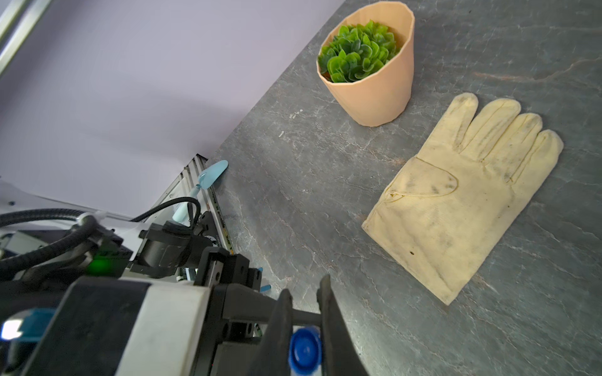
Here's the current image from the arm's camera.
**Question:** Would pulling the glove to the left bring it closer to the centre of the photo?
**Answer:** yes

**Question:** In pixel coordinates where y counts downward from the top row, which of the blue cap at pixel (304, 350) or the glove has the smaller y value?
**Answer:** the glove

**Question:** To drag the blue cap at pixel (304, 350) away from the glove, should I pull it leftward in the picture?
**Answer:** yes

**Question:** If the items were listed from top to bottom as they appear in the image, would the blue cap at pixel (304, 350) come before the glove?
**Answer:** no

**Question:** In a depth map coloured red for near and blue for far, would the glove be bluer than the blue cap at pixel (304, 350)?
**Answer:** yes

